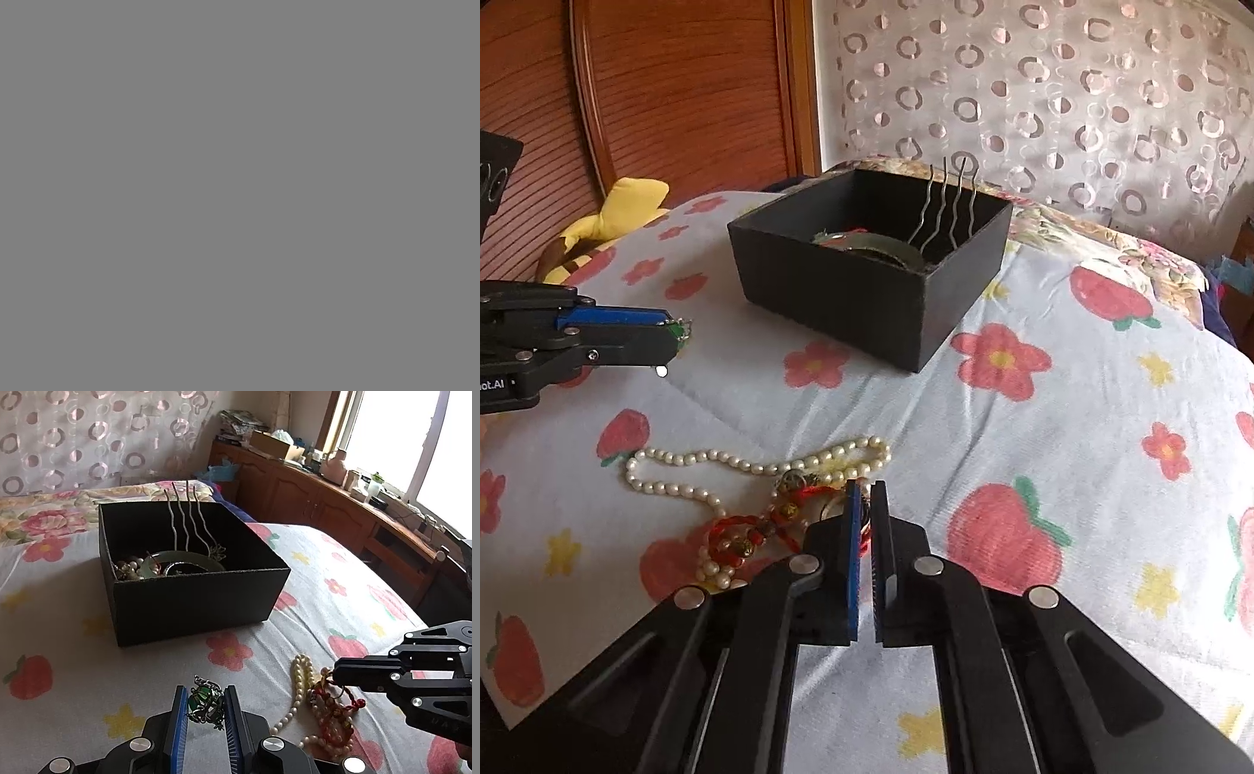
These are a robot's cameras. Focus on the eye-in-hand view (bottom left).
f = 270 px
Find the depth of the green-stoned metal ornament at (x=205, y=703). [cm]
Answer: ~11.1 cm.
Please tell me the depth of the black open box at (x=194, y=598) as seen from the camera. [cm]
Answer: ~16.7 cm.
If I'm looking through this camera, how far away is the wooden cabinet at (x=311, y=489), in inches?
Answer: ~57.5 in.
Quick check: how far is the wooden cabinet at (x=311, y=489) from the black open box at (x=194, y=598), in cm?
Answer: ~149.2 cm.
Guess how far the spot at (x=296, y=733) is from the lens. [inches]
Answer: ~5.9 in.
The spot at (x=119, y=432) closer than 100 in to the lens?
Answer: Yes.
